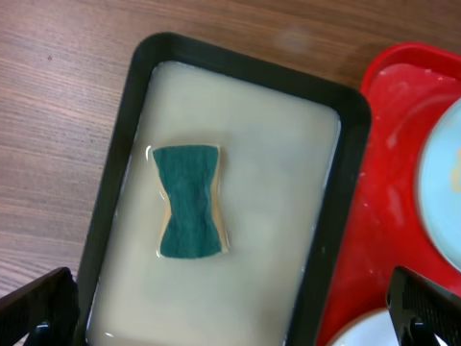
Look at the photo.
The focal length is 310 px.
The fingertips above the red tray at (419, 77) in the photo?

No.

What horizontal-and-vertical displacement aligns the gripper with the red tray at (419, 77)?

Correction is 17.2 centimeters right and 2.6 centimeters up.

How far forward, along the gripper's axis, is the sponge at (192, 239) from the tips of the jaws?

Approx. 12.1 centimeters.

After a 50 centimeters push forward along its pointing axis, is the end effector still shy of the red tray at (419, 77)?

no

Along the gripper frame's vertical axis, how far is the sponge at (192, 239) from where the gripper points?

It's 7.8 centimeters down.

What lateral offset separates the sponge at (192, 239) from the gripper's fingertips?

About 3.0 centimeters left.

